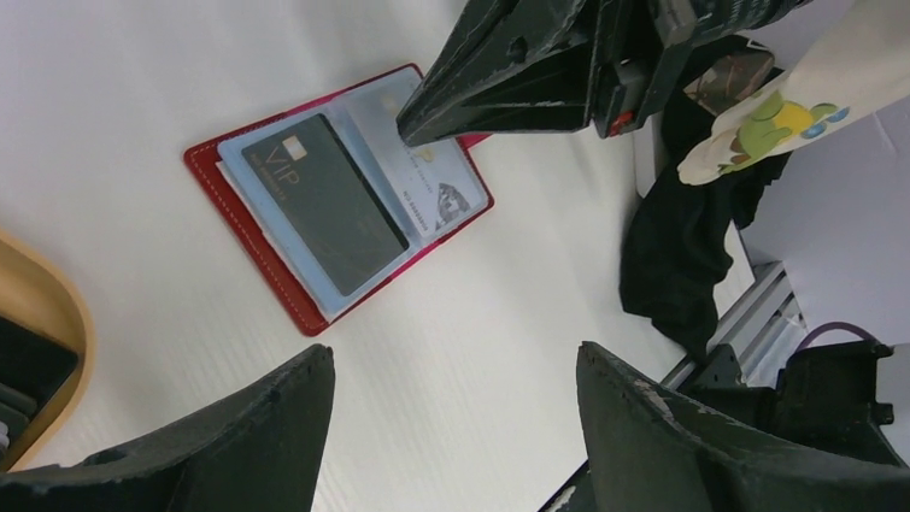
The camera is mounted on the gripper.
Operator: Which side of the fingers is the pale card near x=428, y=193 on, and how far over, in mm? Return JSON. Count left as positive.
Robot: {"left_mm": 15}
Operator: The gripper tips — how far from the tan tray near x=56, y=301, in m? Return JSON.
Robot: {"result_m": 0.144}
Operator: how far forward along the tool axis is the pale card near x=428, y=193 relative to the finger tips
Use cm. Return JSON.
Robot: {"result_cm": 15.7}
